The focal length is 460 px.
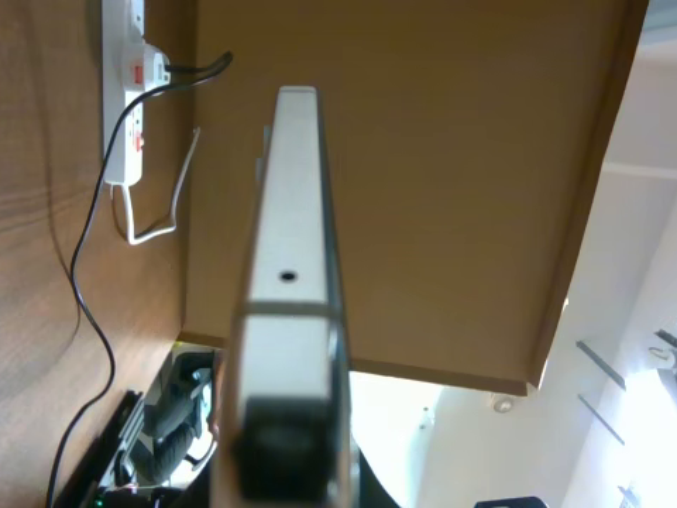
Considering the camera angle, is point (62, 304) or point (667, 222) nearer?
point (62, 304)

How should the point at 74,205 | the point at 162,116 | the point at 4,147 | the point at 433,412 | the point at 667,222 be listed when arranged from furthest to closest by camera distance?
the point at 433,412, the point at 667,222, the point at 162,116, the point at 74,205, the point at 4,147

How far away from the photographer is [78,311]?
17.88 inches

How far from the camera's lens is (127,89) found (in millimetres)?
454

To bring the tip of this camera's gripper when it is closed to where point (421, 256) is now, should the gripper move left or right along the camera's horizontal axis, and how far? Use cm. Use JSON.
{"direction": "right", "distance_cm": 17.0}

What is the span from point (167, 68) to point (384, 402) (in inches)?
107.62

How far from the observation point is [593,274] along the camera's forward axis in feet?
8.382

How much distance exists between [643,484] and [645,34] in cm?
204.2

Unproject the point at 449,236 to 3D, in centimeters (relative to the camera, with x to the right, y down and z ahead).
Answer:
(21.3, -3.4, 91.3)

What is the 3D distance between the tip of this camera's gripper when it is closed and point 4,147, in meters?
0.340

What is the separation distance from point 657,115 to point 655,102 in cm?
5.5

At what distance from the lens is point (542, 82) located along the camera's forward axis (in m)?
0.830

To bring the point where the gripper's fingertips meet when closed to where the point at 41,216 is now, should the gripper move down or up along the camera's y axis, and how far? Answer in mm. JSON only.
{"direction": "up", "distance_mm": 66}

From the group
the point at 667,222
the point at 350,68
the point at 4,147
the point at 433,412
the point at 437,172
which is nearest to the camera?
the point at 4,147

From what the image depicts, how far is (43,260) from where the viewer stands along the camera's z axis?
14.92 inches

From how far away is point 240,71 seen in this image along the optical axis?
32.28 inches

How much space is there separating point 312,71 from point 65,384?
25.09 inches

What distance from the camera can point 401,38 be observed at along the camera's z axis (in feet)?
2.638

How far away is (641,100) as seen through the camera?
6.488 ft

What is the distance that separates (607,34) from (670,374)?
1946 millimetres

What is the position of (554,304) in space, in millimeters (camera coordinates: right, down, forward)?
(426, 99, 945)

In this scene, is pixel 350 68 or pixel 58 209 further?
pixel 350 68

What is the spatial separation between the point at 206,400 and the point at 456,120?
1.864 m

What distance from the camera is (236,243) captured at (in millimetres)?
923

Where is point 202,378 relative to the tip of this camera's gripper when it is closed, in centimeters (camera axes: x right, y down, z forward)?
(-66.6, 58.4, 211.7)

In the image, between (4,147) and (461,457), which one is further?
(461,457)

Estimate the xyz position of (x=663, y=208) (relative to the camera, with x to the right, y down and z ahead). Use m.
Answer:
(1.615, -0.229, 2.418)
